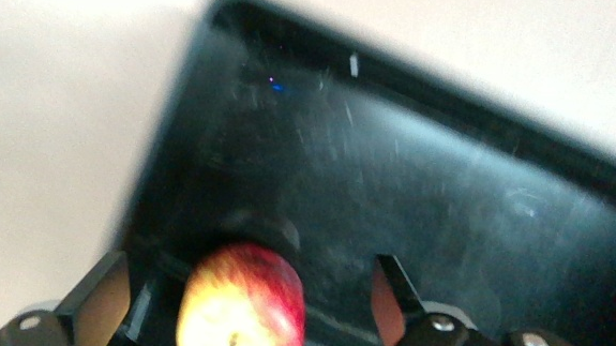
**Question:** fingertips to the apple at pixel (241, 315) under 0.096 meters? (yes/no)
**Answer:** yes

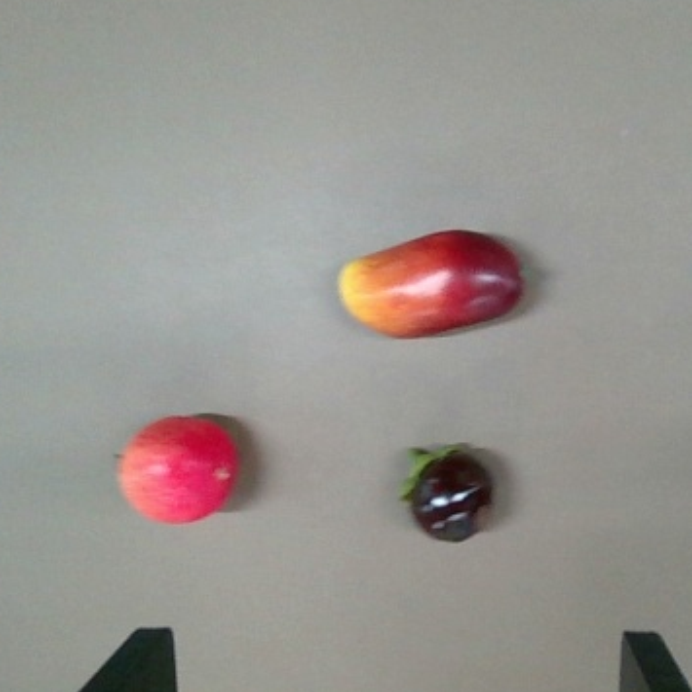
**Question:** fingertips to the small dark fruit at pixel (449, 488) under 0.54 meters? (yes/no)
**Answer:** yes

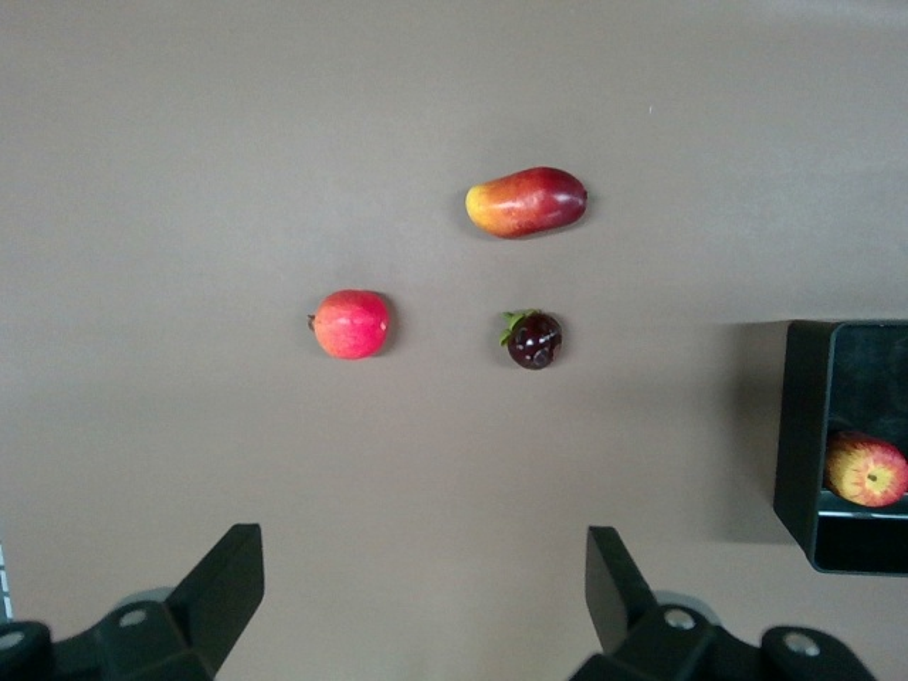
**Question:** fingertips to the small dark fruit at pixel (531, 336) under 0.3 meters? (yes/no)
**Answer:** no

